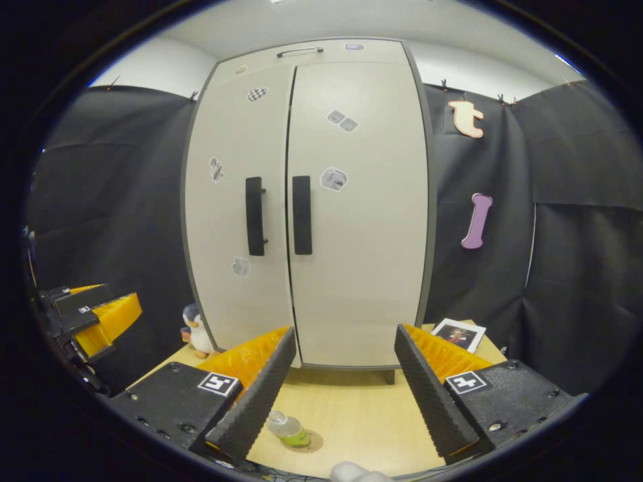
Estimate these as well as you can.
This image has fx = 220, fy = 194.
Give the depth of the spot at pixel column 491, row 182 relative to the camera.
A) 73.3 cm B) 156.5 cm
A
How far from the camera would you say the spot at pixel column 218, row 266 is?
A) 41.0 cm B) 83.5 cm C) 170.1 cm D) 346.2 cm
A
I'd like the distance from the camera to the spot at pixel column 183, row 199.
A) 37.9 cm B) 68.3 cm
A
